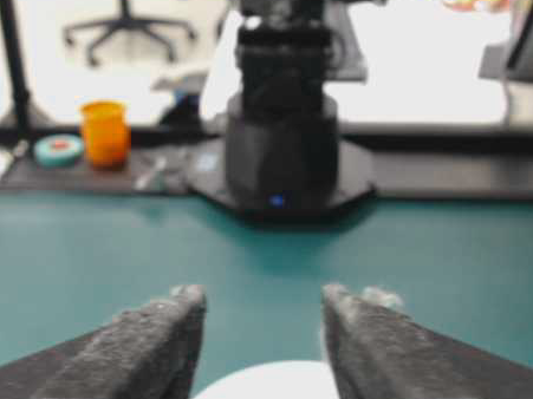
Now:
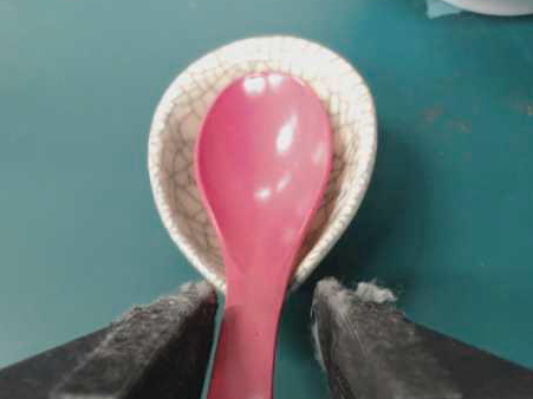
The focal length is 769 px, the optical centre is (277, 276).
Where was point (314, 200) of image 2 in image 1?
out of view
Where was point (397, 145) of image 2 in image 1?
out of view
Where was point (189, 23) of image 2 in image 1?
out of view
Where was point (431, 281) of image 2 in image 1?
out of view
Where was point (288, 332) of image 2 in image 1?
out of view
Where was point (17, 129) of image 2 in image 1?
out of view
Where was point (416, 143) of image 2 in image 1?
out of view
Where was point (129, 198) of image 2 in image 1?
out of view
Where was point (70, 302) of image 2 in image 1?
out of view
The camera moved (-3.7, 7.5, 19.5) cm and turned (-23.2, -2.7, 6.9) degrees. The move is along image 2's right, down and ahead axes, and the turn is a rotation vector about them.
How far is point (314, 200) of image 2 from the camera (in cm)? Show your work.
Match in image 1: out of view, so can't triangulate
Depth ≈ 19.6 cm
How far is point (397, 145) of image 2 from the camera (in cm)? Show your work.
Match in image 1: out of view, so can't triangulate
Depth ≈ 23.4 cm
